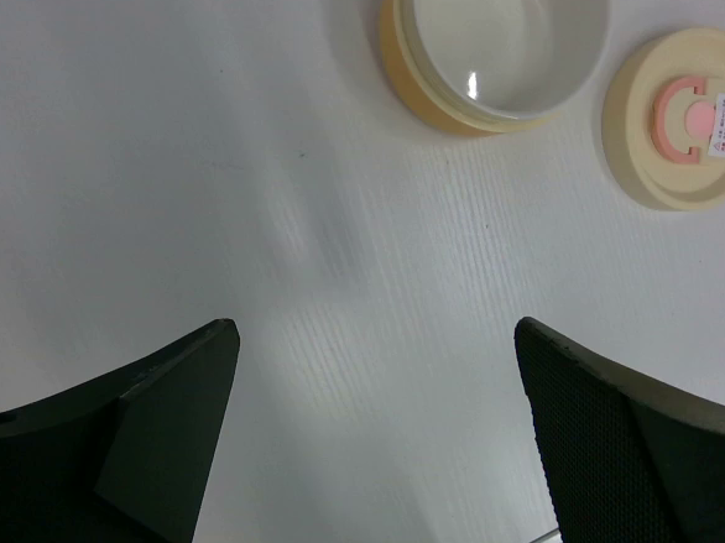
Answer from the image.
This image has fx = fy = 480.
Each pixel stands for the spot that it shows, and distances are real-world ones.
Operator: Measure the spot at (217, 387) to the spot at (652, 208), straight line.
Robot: 0.312 m
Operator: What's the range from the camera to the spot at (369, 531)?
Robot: 0.304 m
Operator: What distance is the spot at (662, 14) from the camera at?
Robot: 0.308 m
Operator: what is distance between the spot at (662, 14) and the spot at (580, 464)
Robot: 0.330 m
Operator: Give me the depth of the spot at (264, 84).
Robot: 0.257 m
